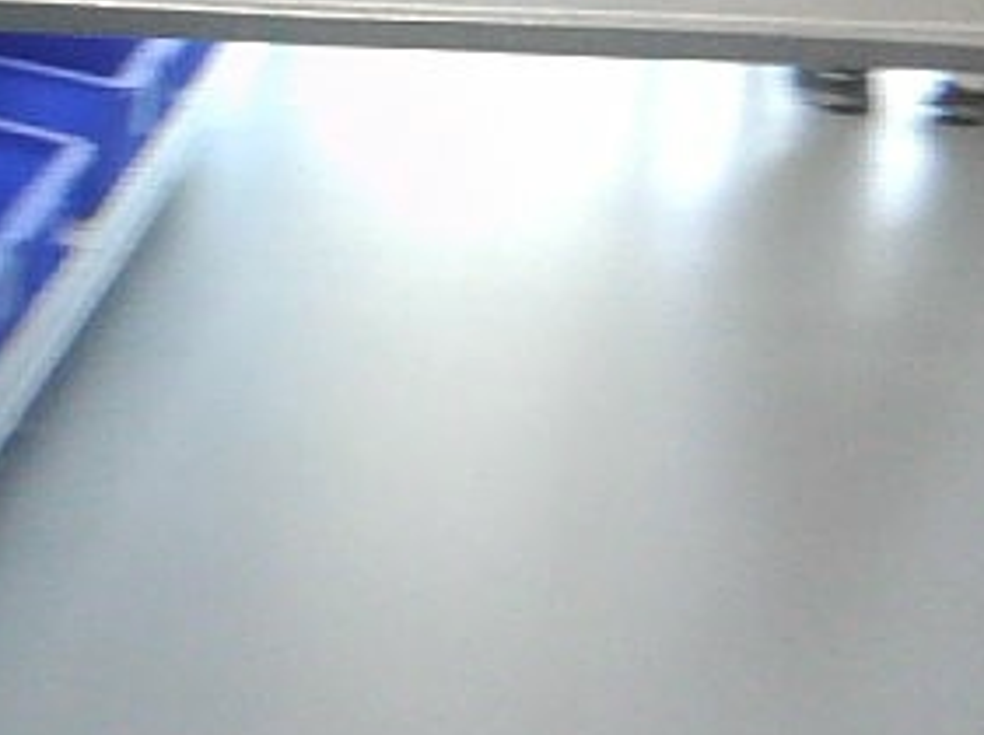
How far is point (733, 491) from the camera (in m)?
1.81
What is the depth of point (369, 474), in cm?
186.1
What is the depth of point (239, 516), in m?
1.79
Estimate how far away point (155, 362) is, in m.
2.06
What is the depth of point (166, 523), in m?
1.82
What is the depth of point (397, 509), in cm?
182.8
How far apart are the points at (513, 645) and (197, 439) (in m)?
0.52
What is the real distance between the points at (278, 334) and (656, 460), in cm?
54.7
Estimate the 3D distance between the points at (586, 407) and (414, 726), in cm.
56.8
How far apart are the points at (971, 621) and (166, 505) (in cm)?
80.6
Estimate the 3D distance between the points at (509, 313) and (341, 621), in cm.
67.1
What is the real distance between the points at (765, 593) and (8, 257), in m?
0.81
